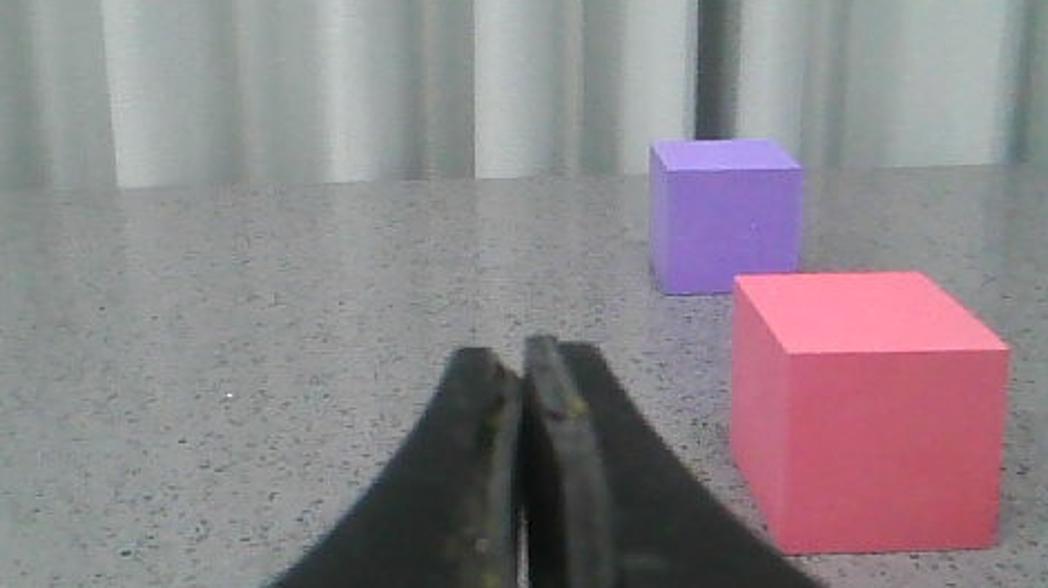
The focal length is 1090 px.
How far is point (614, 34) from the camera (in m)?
0.714
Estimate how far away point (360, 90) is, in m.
0.700
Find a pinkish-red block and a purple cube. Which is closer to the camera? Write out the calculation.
Pinkish-red block: at (866, 375), depth ≈ 29.2 cm
Purple cube: at (723, 194), depth ≈ 49.2 cm
Depths: 29.2 < 49.2
Closer: pinkish-red block
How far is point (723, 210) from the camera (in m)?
0.493
